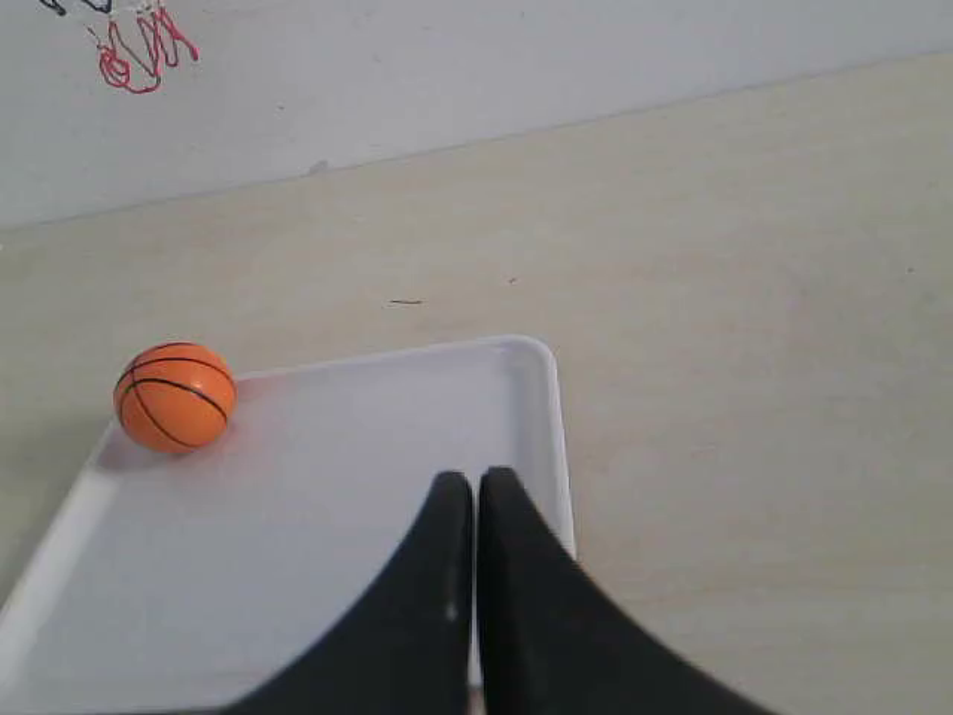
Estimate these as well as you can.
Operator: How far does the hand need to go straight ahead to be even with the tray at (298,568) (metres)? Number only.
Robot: 0.173
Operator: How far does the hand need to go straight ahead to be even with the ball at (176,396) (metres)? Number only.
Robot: 0.237
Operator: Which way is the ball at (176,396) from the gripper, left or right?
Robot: left
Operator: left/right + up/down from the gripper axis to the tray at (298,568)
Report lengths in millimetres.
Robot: left by 77, down by 146
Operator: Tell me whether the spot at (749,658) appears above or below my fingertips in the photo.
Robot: below
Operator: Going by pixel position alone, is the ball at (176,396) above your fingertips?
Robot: yes
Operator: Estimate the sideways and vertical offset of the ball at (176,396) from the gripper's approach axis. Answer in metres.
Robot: left by 0.147, down by 0.091
